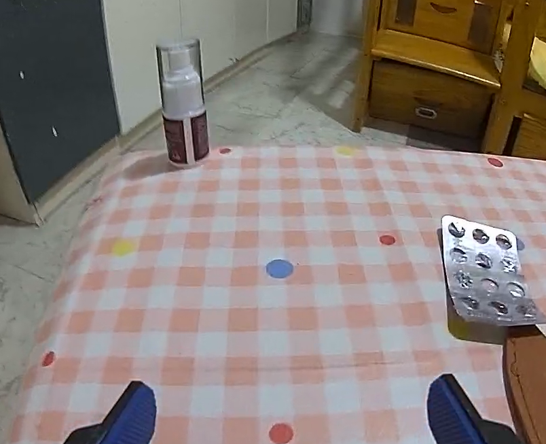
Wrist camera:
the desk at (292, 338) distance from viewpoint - 7.5 inches
